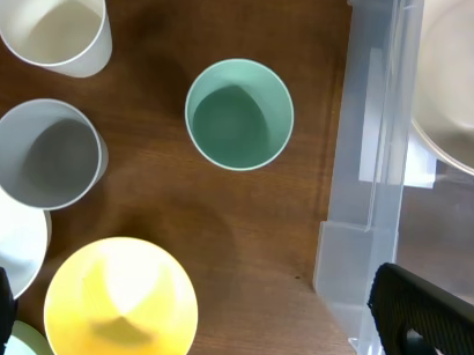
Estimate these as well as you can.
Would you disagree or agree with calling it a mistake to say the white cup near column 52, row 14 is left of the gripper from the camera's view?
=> disagree
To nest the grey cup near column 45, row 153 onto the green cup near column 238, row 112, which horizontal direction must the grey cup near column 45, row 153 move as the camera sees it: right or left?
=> right
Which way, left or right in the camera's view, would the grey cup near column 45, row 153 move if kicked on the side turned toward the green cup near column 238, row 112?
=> left
